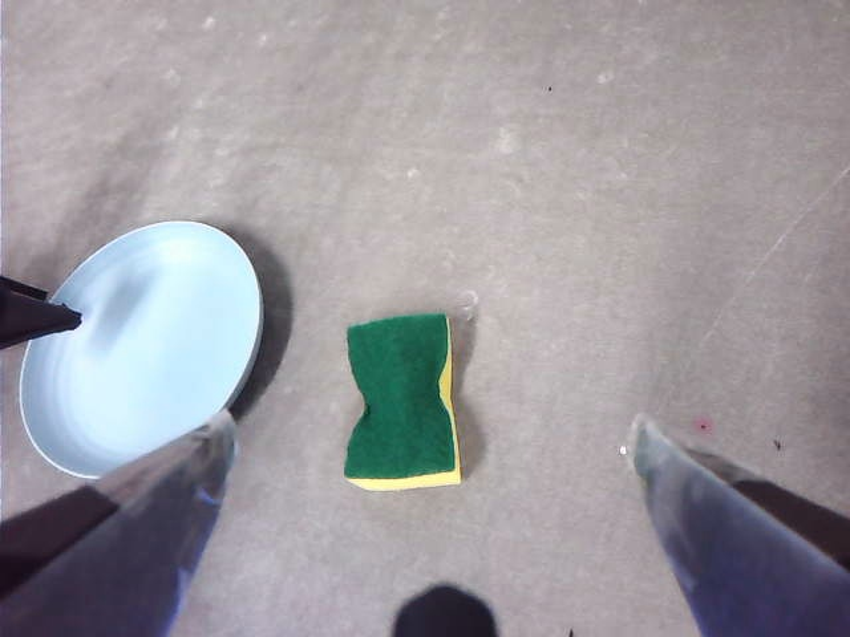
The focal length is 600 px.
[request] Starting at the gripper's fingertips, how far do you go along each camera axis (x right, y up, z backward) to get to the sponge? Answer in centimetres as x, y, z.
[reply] -2.8, -0.8, -22.8
